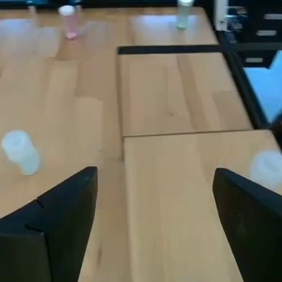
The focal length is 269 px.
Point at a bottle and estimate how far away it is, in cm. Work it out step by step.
Location: (20, 152)
Edge pixels: (10, 160), (32, 145)
Apparent span = √((32 - 10)² + (160 - 145)²) = 27 px
Physical span ≈ 3.3 cm
Distance = focal length · physical span / apparent span = 269 · 3.3 / 27 = 32.9 cm
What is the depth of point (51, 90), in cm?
46.8
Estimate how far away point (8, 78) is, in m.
0.485
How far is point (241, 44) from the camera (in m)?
0.251
